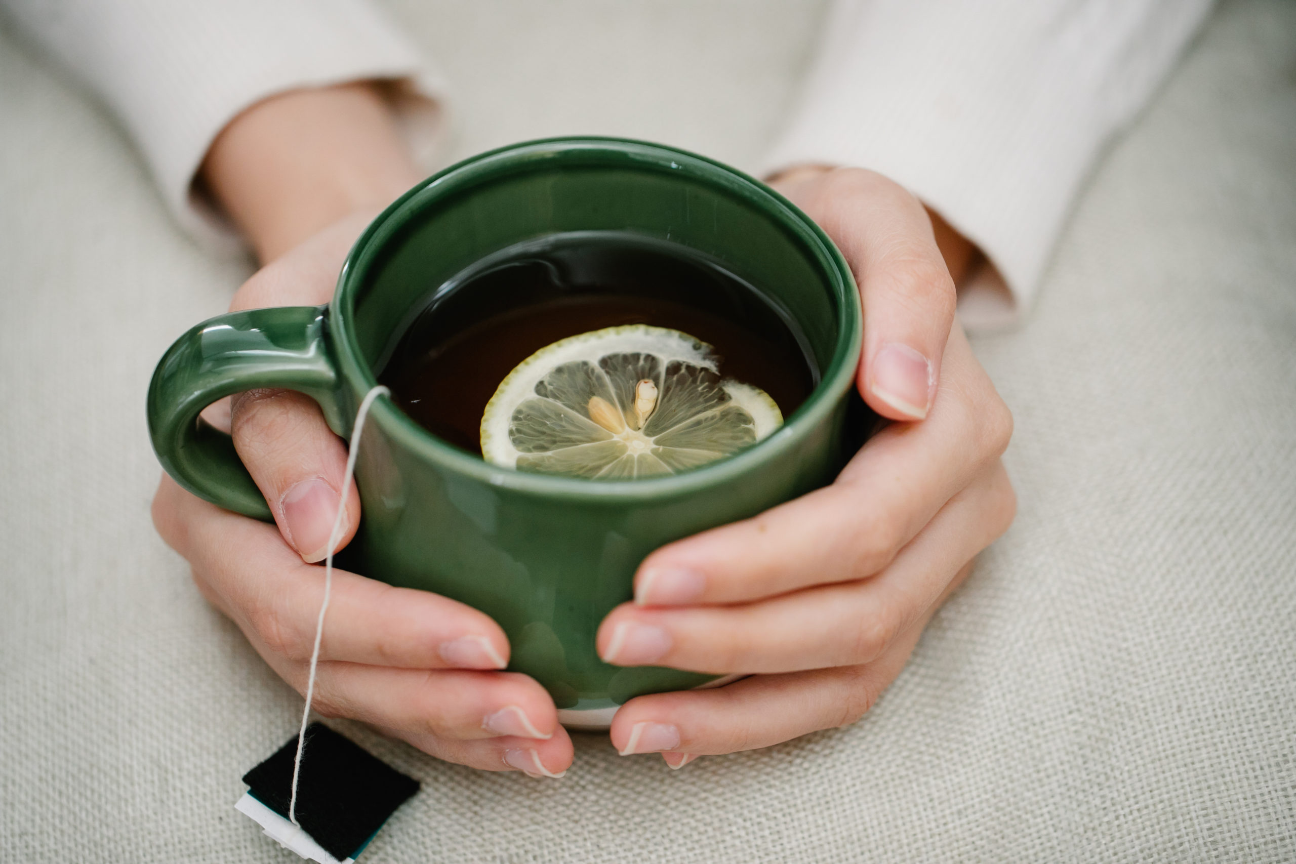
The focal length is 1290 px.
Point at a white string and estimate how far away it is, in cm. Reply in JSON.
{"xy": [327, 587], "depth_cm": 22.9}
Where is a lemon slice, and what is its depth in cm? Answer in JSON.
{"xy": [622, 407], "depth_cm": 25.5}
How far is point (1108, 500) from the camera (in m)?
0.30
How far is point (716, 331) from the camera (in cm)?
26.9
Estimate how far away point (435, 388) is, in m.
0.26
